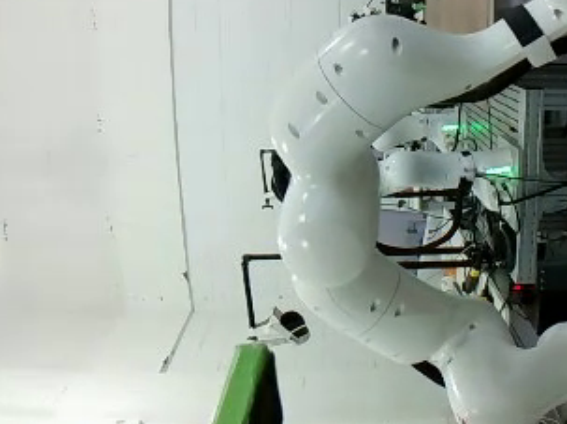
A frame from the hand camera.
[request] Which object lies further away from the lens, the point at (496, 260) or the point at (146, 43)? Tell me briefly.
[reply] My answer is the point at (146, 43).
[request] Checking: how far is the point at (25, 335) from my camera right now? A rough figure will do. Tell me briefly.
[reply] About 4.6m from the camera.
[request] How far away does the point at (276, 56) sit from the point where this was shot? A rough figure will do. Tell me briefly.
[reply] 4.4m.
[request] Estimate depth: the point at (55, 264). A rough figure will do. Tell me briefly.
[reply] It's 4.8m away.
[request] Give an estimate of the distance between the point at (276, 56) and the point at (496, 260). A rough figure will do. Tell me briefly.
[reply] Straight line: 2.8m.
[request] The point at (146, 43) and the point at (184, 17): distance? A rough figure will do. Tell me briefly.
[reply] It's about 0.3m.
